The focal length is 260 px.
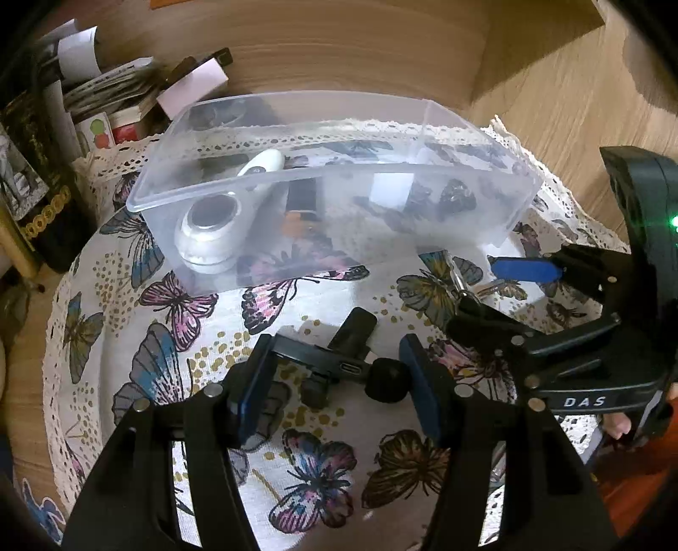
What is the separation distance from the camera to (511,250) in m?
0.202

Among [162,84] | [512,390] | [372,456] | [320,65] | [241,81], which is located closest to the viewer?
[372,456]

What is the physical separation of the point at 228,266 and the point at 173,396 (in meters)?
0.074

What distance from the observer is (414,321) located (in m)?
0.146

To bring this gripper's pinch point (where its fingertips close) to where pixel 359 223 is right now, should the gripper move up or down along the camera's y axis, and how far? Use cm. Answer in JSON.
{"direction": "up", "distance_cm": 6.1}

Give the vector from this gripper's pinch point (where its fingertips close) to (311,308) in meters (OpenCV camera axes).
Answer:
(-0.015, -0.016, 0.011)

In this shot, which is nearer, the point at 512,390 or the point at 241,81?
the point at 512,390

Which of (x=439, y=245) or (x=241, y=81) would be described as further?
(x=241, y=81)

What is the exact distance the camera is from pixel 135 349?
4.22 inches

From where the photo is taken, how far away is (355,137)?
0.282 metres

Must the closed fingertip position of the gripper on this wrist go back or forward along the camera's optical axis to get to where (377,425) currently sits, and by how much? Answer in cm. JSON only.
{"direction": "back", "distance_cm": 2.3}

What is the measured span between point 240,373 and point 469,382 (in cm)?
11.9

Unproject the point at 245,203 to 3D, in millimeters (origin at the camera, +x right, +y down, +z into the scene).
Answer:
(-38, -28, 97)

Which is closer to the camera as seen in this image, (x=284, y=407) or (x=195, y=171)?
(x=284, y=407)

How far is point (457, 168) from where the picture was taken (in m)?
0.119

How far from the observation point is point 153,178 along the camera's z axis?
3.66 inches

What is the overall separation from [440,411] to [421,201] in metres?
0.104

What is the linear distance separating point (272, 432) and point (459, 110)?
54.7 cm

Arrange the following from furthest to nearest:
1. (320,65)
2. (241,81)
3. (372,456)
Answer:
(320,65), (241,81), (372,456)

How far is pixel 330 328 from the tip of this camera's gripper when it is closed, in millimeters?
9

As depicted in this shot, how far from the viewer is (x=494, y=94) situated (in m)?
0.316

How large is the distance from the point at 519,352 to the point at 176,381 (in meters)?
0.167

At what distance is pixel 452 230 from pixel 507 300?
6.9 centimetres

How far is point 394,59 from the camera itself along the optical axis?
11.14 inches

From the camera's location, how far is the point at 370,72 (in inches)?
11.58

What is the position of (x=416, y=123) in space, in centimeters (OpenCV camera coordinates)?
(9.1, -17.6, 25.9)

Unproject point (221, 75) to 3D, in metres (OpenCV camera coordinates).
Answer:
(-0.116, -0.196, 0.181)
